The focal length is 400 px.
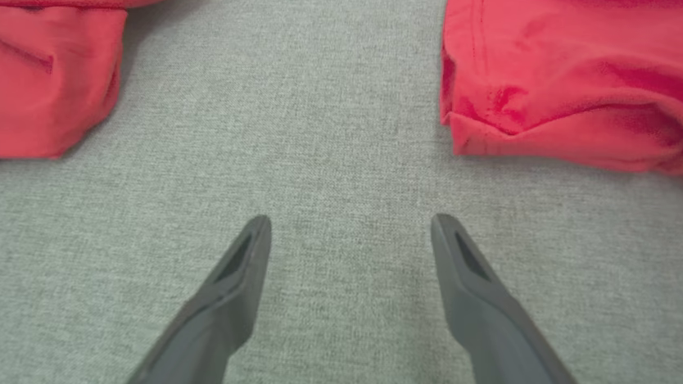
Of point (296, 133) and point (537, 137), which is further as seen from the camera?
point (296, 133)

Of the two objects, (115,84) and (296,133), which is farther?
(115,84)

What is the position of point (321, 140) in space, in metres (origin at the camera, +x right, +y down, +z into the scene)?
(-0.009, -0.022, 0.175)

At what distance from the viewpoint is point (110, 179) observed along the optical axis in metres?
0.172

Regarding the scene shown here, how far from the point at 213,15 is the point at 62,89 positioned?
10.5 centimetres

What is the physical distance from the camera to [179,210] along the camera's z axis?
0.526ft

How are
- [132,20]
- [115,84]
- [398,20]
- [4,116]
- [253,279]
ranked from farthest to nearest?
[132,20] → [398,20] → [115,84] → [4,116] → [253,279]

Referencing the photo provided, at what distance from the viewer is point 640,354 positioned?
0.397 ft

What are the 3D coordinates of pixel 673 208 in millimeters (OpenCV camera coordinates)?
(127, 6, 147)

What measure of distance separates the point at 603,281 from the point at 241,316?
123 mm

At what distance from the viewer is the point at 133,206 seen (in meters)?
0.163

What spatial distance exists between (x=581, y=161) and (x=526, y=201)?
0.028 m

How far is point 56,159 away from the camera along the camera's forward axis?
180 mm

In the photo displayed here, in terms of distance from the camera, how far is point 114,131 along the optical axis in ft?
0.614

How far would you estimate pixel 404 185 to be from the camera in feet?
0.524

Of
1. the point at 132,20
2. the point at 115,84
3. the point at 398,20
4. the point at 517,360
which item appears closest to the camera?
the point at 517,360

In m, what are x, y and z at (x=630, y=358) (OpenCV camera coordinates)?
(0.093, 0.053, 0.121)

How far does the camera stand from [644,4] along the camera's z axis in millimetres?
189

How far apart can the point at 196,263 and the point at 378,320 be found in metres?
0.070

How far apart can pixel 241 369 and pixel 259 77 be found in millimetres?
138

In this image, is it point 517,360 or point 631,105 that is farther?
point 631,105

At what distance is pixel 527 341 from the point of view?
2.71 inches
